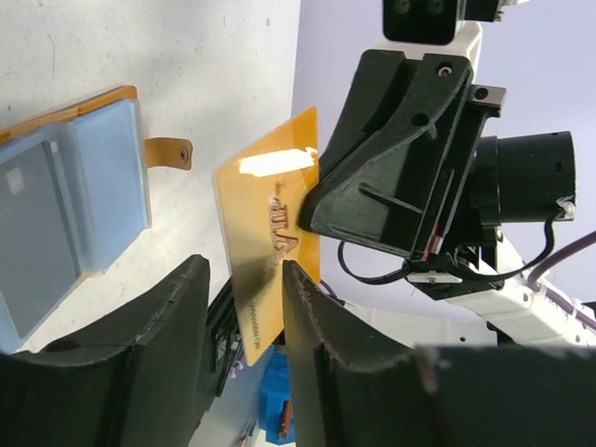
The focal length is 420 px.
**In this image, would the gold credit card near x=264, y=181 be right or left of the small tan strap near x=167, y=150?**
right

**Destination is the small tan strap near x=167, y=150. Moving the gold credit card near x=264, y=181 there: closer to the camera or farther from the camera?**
farther

